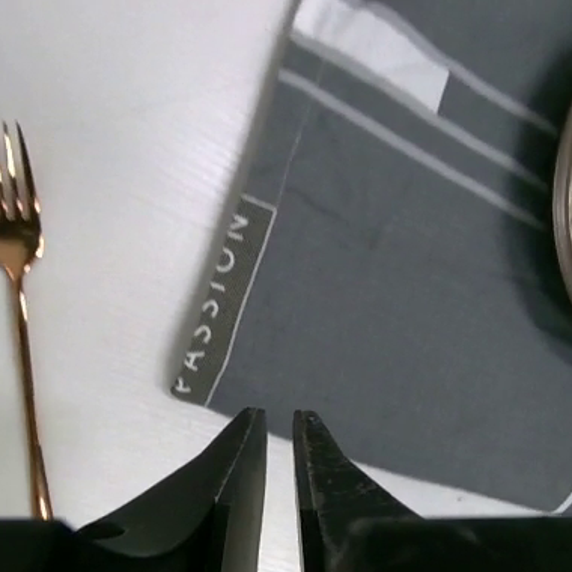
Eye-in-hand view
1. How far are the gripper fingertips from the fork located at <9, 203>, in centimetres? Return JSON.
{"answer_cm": 17.2}
